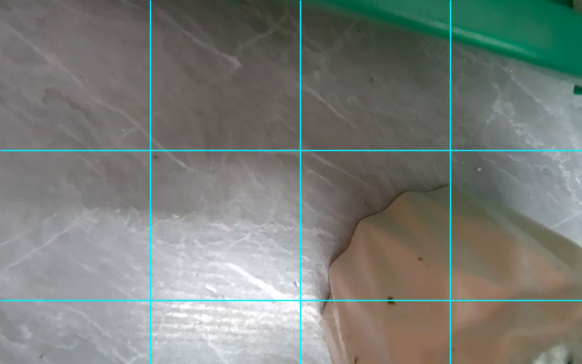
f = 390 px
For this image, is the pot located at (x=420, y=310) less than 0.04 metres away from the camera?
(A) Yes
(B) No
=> B
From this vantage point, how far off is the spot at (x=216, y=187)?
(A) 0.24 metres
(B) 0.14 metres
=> B
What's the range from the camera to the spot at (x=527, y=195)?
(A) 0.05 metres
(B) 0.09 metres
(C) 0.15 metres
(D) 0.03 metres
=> C
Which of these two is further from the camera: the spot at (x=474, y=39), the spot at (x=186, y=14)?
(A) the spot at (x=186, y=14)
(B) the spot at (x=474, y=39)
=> A
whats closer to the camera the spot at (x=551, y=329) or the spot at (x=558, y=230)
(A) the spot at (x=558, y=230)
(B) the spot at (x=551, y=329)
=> B
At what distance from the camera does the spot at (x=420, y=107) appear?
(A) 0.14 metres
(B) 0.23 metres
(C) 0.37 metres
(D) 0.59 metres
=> A
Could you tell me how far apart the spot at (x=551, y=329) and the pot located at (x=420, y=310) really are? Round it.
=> 0.03 metres
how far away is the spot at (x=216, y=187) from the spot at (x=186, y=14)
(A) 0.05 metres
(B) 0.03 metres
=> A
